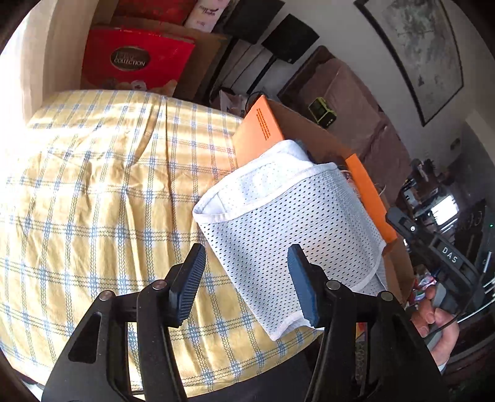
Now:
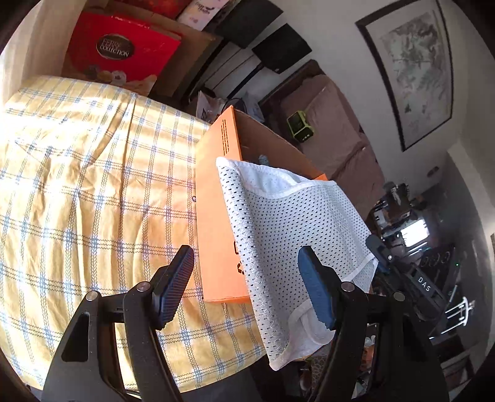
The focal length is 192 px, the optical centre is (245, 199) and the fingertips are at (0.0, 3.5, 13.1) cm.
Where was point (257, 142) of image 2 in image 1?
[292, 127]
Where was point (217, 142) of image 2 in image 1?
[256, 130]
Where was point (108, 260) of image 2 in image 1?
[164, 251]
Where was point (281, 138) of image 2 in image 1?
[311, 122]
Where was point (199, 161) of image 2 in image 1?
[238, 151]
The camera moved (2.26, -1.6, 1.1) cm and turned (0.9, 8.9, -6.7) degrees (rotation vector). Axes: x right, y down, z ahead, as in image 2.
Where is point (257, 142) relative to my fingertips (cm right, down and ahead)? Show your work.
Same point in image 1: (292, 127)
Lens distortion: too large to triangulate
Depth by eye ≈ 31.9 cm
Right of the camera ≈ 2.1 cm
Down from the camera ≈ -9.9 cm
Offset = (right, down, depth) - fingertips = (2.1, -9.9, 31.9) - (0.0, 3.5, 13.1) = (2.1, -13.4, 18.8) cm
Would the fingertips close on that exact spot? no
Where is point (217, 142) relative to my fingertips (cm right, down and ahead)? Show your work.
Same point in image 1: (256, 130)
Lens distortion: too large to triangulate
Depth by eye ≈ 23.7 cm
Right of the camera ≈ -3.6 cm
Down from the camera ≈ -7.3 cm
Offset = (right, down, depth) - fingertips = (-3.6, -7.3, 23.7) - (0.0, 3.5, 13.1) = (-3.6, -10.8, 10.6) cm
Would the fingertips close on that exact spot? no
